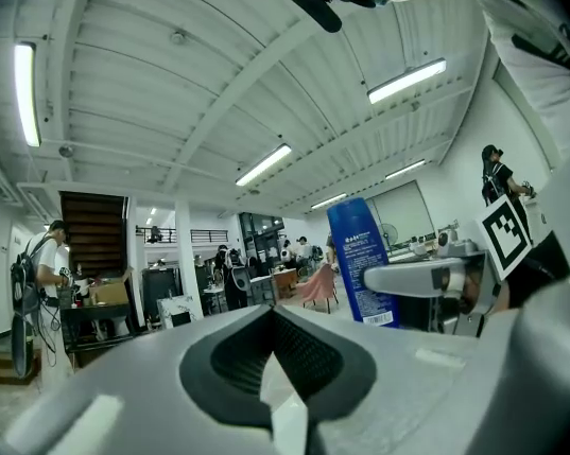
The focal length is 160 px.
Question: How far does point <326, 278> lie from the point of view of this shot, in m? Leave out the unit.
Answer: 2.57

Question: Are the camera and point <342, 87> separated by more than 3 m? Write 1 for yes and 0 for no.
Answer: 0

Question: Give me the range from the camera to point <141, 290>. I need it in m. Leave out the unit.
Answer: 1.99

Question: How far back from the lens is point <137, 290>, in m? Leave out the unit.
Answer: 1.78

